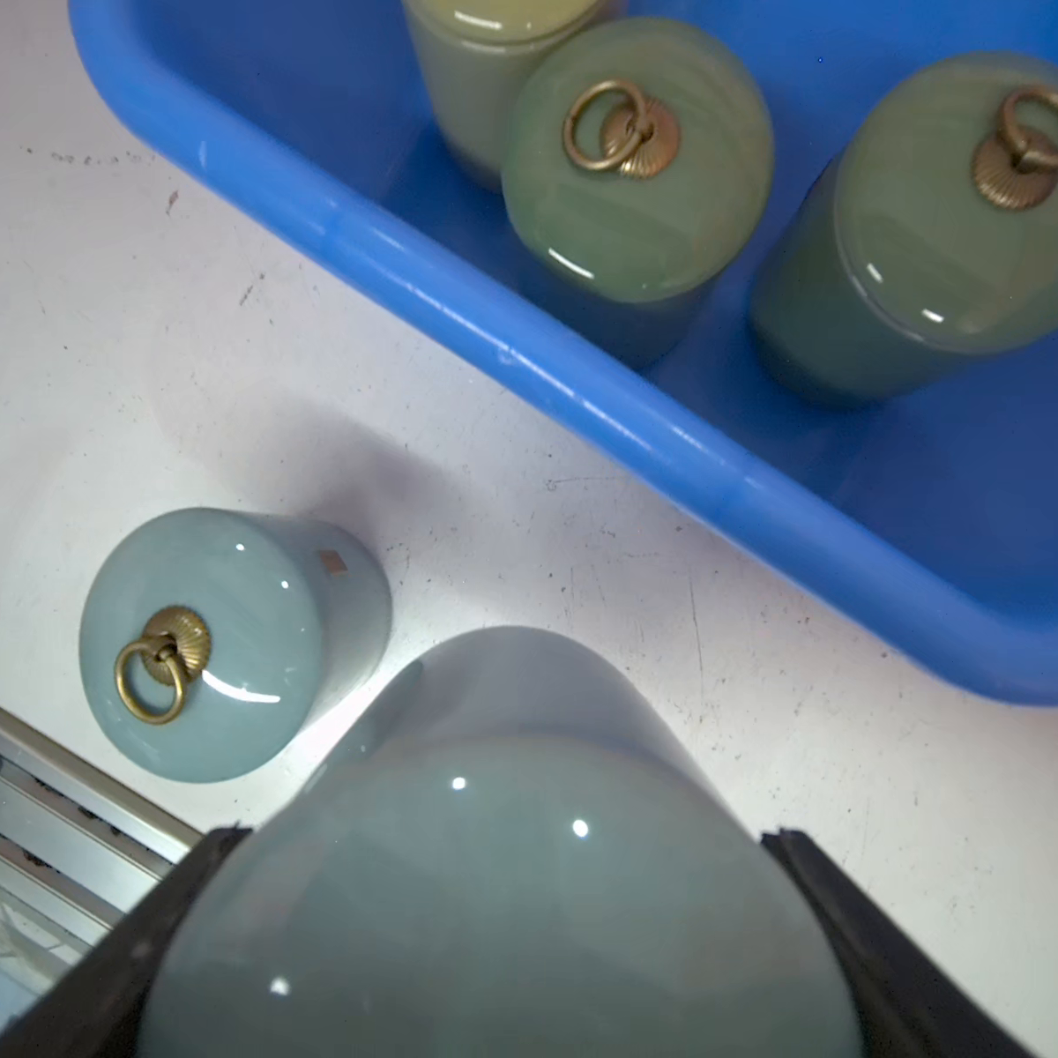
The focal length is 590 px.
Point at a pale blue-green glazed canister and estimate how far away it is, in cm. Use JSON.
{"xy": [237, 619], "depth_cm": 17.8}
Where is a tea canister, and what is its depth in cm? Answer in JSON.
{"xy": [954, 240], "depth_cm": 16.9}
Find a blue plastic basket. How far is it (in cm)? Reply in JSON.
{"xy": [1036, 519], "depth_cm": 16.2}
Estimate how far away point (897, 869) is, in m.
0.249
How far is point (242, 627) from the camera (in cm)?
17.8
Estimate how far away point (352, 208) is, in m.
0.142
